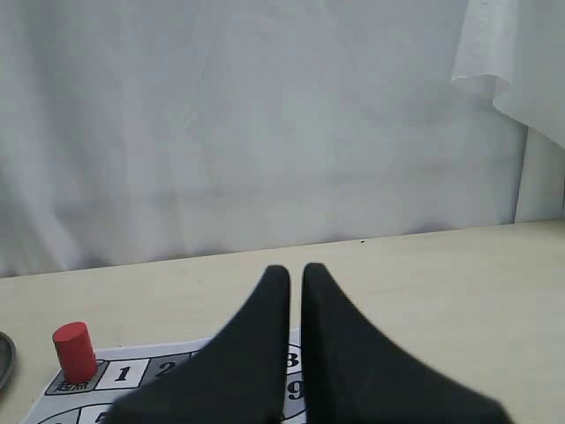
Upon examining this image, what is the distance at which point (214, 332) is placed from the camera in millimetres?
534

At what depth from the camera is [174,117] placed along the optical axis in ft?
2.23

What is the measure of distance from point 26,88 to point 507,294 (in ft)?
2.40

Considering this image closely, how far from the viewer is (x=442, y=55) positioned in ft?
2.19

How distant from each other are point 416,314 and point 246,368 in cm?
50.9

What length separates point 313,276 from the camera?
0.11 meters

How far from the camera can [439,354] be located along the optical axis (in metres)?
0.46

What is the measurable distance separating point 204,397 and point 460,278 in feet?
1.99

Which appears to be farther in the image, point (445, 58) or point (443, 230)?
point (443, 230)

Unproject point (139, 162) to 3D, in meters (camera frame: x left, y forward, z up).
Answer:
(0.227, 0.702, 0.052)

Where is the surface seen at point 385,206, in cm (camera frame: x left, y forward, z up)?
(-17.7, 74.0, -2.0)

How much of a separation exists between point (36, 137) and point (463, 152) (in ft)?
2.23

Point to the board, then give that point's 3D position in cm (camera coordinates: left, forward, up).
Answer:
[124, 373], at (17.2, 48.0, -19.5)

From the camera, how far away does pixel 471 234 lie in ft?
2.40

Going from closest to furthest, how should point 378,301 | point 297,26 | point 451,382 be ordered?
point 451,382
point 378,301
point 297,26

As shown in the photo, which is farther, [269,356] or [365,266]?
[365,266]

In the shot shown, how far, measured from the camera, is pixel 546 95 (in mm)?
651

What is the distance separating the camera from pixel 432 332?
0.49m
